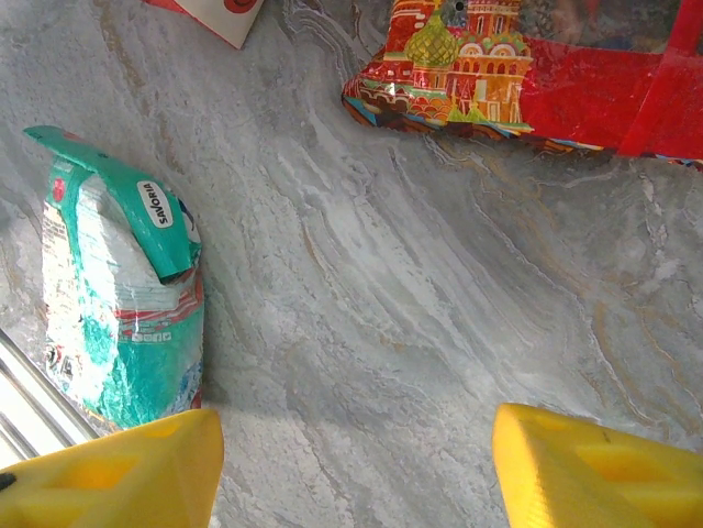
what's the side-to-side gap from the fingers to the teal packet seen at (121, 241)
Measure in meters. Digits only. Use signs: + is right.

-0.095

Please say distance from gripper finger tip until the large red packet seen at (467, 72). Measure in meters. Digits only.

0.120

Along the gripper's pointing direction, how far is the fingertip plane from the teal packet seen at (121, 241)? Measure in meters. Digits only.

0.093

